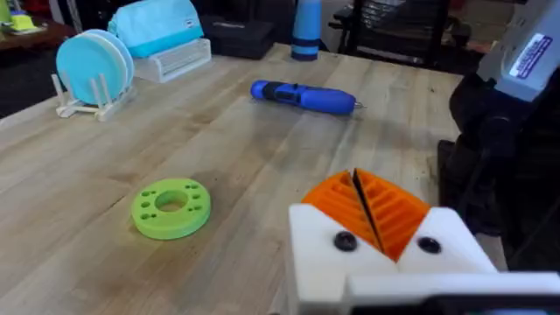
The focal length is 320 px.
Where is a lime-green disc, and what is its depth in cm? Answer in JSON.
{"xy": [171, 202], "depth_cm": 40.1}
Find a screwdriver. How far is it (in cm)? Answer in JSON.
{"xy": [331, 101], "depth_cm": 59.9}
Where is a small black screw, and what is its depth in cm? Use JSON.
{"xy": [345, 239], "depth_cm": 11.5}
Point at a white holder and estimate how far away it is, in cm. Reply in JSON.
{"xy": [108, 106], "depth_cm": 56.7}
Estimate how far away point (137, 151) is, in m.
0.49
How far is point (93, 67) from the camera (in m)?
0.56
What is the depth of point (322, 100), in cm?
60.3
